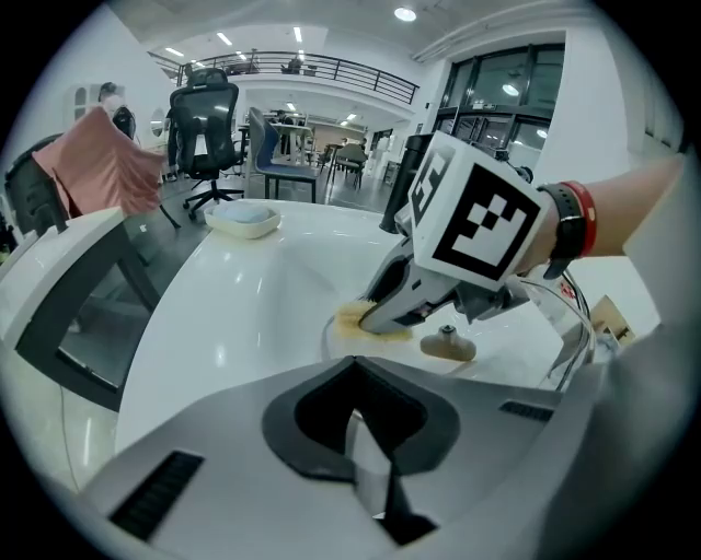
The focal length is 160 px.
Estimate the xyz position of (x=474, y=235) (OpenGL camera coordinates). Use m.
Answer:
(0.061, 0.021, -0.069)

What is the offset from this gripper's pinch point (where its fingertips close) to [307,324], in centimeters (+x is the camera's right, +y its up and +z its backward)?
(-6.1, -0.2, -8.3)

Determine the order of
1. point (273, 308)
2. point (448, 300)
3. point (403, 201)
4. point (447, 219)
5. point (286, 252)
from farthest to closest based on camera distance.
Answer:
point (403, 201), point (286, 252), point (273, 308), point (448, 300), point (447, 219)

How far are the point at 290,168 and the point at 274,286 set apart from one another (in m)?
1.123

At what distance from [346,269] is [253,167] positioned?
1.005m

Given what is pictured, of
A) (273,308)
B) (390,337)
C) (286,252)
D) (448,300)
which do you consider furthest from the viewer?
(286,252)

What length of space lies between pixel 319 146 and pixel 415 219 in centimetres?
512.4

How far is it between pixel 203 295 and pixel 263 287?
59 millimetres

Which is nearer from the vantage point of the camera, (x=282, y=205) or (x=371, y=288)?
(x=371, y=288)

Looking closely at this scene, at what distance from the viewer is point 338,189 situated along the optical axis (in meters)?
2.441

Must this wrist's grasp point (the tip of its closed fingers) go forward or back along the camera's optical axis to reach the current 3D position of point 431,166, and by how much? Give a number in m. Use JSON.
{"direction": "back", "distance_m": 0.029}

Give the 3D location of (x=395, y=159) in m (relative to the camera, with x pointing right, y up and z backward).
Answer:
(1.237, 3.327, -3.898)

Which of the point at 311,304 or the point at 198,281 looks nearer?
the point at 198,281

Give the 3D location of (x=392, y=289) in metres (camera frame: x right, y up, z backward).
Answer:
(0.050, -0.012, -0.194)

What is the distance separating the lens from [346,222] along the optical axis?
0.985 ft

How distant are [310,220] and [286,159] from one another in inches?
51.13

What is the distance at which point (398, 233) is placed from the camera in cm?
32.1

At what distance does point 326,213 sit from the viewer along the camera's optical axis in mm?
303

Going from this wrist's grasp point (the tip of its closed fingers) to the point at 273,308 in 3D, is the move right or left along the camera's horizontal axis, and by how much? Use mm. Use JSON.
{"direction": "left", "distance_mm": 84}

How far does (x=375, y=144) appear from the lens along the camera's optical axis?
12.473 feet

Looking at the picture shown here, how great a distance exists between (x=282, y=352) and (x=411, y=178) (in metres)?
0.301

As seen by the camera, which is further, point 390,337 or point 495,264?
point 390,337

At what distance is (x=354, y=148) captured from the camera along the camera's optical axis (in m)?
2.210

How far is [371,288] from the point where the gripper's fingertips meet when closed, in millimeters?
100

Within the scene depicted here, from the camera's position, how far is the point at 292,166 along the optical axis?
1.009m

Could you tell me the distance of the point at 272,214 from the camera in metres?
0.226

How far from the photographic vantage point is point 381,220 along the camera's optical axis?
345 mm
